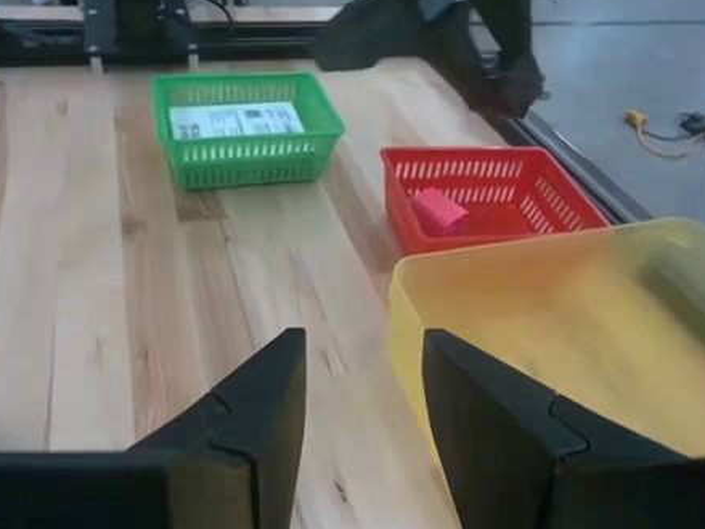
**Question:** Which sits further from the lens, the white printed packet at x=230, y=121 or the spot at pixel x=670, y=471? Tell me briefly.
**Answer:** Looks like the white printed packet at x=230, y=121.

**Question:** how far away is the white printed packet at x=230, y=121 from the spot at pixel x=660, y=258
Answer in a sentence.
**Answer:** It comes to 36.9 cm.

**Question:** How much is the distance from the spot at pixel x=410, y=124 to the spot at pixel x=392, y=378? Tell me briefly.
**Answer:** Around 32.8 cm.

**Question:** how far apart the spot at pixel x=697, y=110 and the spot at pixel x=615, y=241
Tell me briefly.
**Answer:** 305.5 cm

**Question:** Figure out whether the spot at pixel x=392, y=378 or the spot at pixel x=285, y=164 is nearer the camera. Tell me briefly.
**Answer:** The spot at pixel x=392, y=378, by the look of it.

